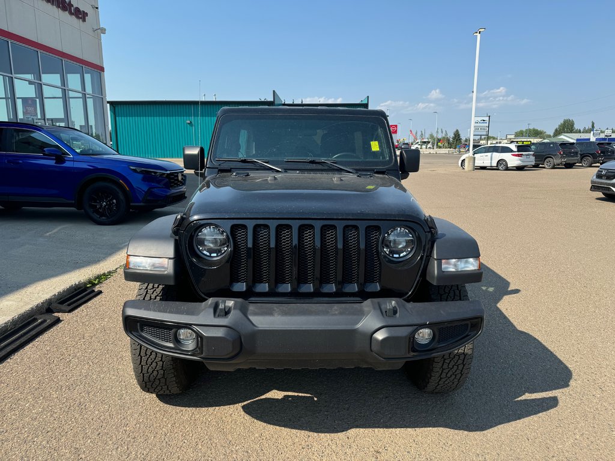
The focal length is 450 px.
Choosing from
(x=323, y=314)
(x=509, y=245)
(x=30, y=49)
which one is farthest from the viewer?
(x=30, y=49)

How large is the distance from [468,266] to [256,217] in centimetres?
119

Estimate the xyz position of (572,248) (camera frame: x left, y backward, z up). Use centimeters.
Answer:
(-405, -691, -28)

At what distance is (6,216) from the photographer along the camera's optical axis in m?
8.62

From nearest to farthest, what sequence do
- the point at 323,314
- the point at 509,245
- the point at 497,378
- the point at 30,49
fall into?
the point at 323,314 < the point at 497,378 < the point at 509,245 < the point at 30,49

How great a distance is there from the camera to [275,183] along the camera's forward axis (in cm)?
289

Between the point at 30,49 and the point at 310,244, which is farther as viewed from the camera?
the point at 30,49

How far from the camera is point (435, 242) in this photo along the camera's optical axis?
2506 mm

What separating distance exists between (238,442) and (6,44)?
15370 mm

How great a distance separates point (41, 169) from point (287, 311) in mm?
7313

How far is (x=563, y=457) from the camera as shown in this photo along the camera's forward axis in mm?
2305

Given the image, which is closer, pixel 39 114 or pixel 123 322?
pixel 123 322

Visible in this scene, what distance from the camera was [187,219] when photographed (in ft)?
8.07

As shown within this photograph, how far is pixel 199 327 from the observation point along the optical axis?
7.09 feet

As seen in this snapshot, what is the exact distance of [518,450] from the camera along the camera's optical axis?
93.0 inches

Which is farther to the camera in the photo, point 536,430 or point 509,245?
point 509,245

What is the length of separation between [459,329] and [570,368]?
146 cm

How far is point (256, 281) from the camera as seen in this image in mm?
2459

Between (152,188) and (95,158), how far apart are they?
1.06m

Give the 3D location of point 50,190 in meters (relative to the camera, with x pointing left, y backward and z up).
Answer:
(4.48, -7.86, 0.69)

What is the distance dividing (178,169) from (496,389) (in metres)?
7.14

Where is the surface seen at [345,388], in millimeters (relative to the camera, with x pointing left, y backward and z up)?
(-252, -2982, -1041)

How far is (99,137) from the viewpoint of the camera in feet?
60.0
